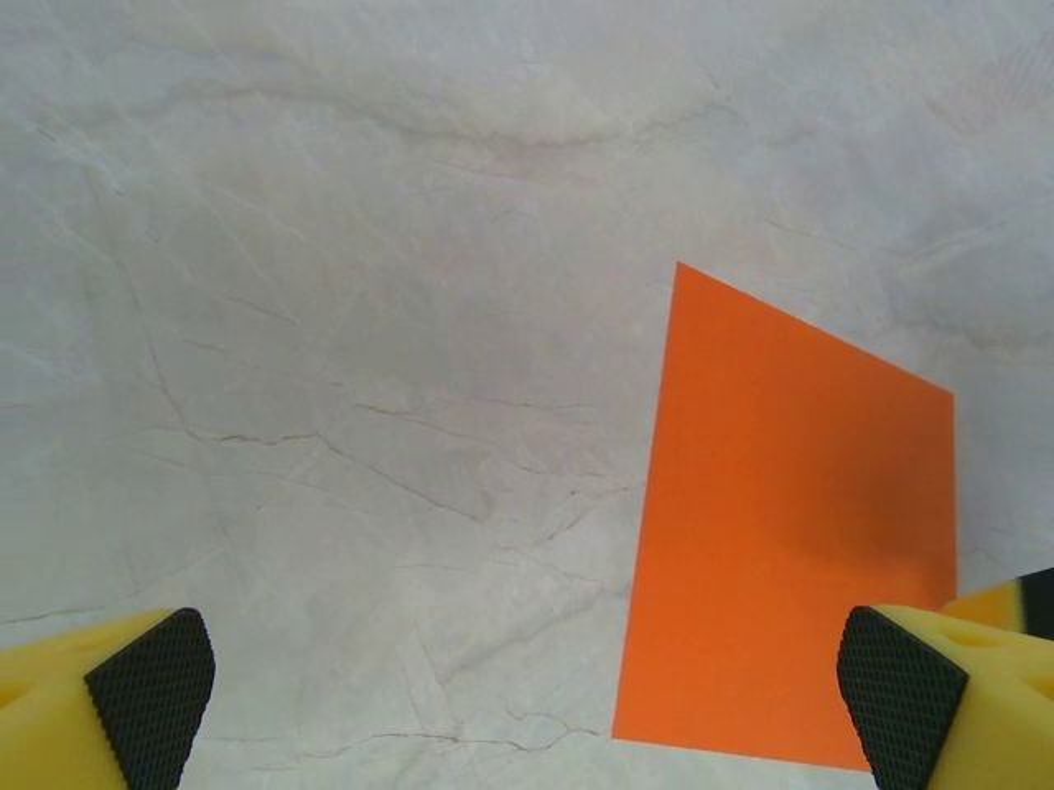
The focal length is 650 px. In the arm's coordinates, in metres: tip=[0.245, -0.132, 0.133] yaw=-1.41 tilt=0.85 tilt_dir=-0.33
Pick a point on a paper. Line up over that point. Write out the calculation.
Paper: at (791, 527)
Going straight down, the gripper lands at: (339, 609)
Error right in the image ≈ 0.189 m
Error up in the image ≈ 0.027 m
Image right, in the arm's axes = (cos(yaw), sin(yaw)) = (cos(-1.41), sin(-1.41)) = (0.160, -0.987)
Image up, in the arm's axes = (-sin(yaw), cos(yaw)) = (0.987, 0.160)
Move = error right × image right + error up × image up = 0.189 × (0.160, -0.987) + 0.027 × (0.987, 0.160) = (0.057, -0.182) m
Goal = tip + move = (0.245, -0.132) + (0.057, -0.182) = (0.302, -0.314) m
Distance to move = √(0.057² + (-0.182)²) = 0.191 m
Already lined up (within 0.02 m)? 0.191 ≥ 0.02, so no
